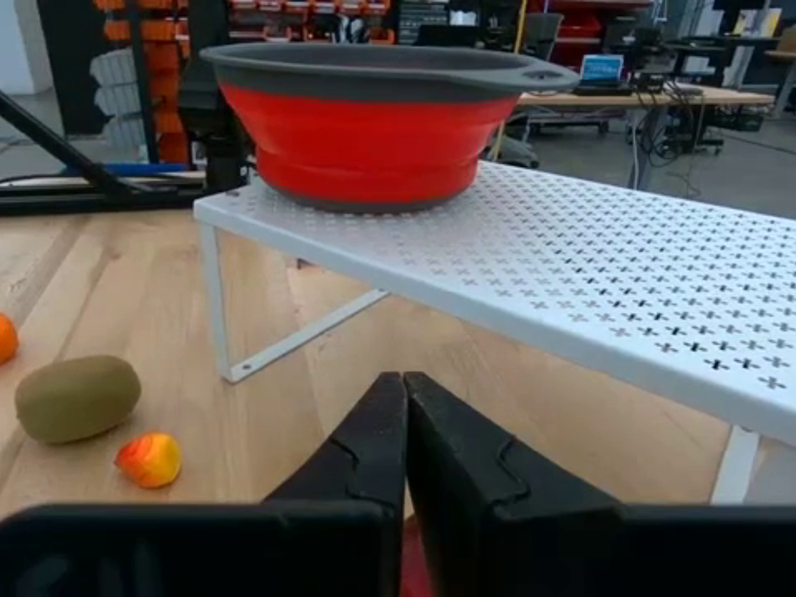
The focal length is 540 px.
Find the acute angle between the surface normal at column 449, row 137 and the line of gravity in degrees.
around 64°
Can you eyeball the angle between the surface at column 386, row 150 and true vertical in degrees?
around 25°
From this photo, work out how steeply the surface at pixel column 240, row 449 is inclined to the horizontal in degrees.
around 0°
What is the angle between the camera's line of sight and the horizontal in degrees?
around 29°
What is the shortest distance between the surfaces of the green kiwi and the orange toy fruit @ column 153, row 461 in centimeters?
around 3.1 cm
